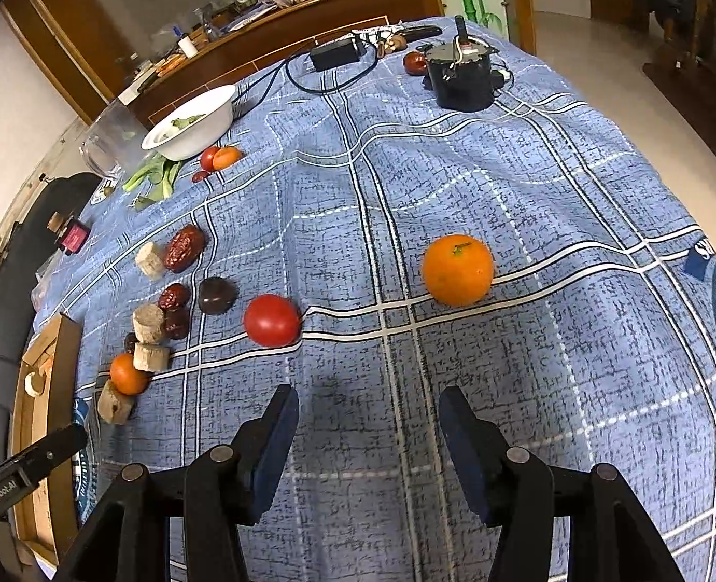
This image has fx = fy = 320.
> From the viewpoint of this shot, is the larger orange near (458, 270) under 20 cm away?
yes
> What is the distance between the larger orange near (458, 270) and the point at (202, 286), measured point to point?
16.7 cm
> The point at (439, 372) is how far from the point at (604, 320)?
8.5 cm
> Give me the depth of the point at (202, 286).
20.4 cm
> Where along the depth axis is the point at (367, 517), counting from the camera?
12.0 cm
